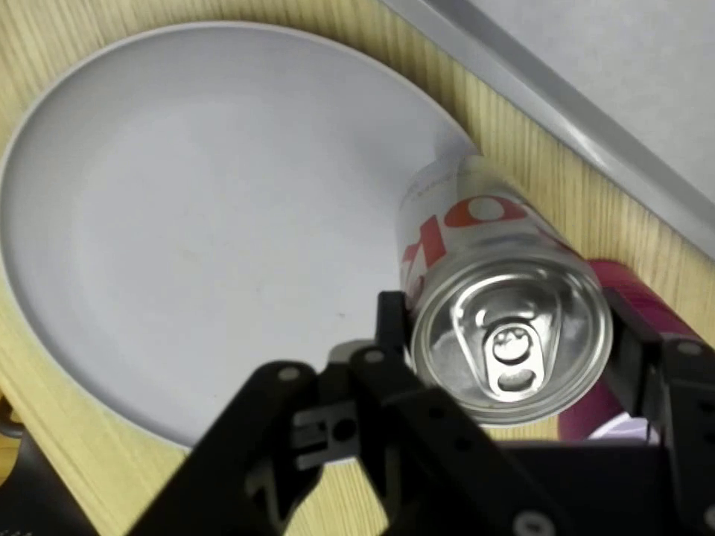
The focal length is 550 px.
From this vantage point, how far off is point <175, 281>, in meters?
Maybe 0.306 meters.

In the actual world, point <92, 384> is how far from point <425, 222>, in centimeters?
My estimate is 24.9 centimeters.

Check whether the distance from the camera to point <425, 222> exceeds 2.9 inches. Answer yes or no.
Yes

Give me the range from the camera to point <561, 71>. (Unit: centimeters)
23.3 centimeters from the camera.

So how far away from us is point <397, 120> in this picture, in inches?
Point <397, 120> sits about 9.7 inches away.

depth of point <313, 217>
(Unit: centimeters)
Somewhere near 28.0 centimeters.

